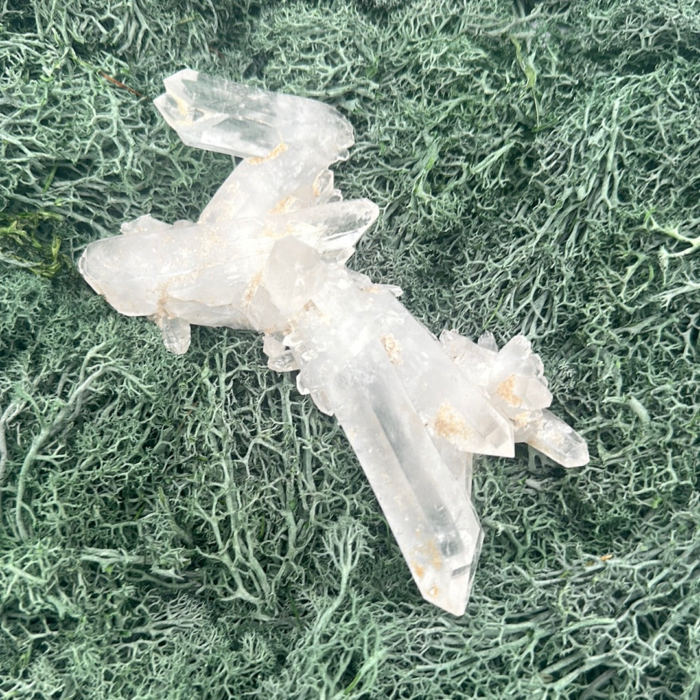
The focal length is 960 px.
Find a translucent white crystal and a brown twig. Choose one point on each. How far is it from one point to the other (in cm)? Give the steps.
Translucent white crystal: pixel (331, 318), depth ≈ 20.2 cm
Brown twig: pixel (120, 84), depth ≈ 21.8 cm
Gap in the image plane ≈ 7.2 cm
Depth gap = 21.8 − 20.2 = 1.6 cm
Distance = √(gap in the image plane² + depth gap²) = √(7.2² + 1.6²) = 7.4 cm
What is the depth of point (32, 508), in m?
0.200
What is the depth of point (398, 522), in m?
0.200
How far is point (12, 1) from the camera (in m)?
0.213
